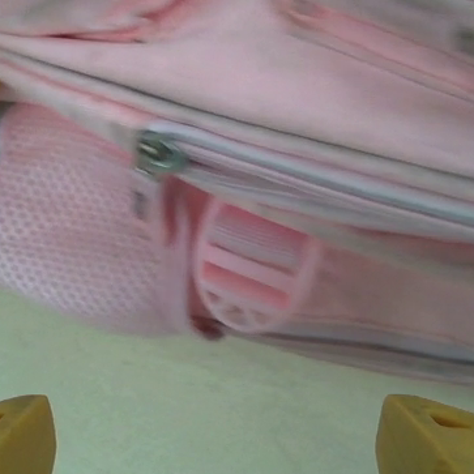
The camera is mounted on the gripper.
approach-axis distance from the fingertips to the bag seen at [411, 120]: 3.9 centimetres
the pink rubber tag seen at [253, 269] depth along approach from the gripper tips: 5.4 centimetres
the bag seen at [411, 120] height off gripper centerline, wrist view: up 4.5 centimetres
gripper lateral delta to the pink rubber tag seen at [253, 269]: right 1.0 centimetres
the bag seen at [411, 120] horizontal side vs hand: right
